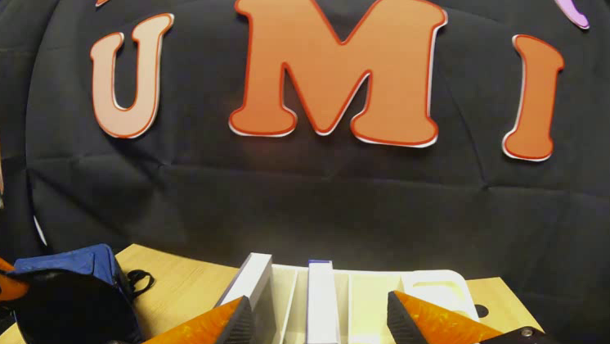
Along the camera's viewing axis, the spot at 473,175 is 420 mm out.
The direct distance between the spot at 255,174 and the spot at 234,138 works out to 86 mm.
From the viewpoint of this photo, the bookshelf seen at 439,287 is 317 mm away.
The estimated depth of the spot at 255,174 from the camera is 483 mm.
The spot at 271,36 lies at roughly 382 mm from the camera.
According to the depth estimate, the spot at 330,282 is 274 mm from the camera.
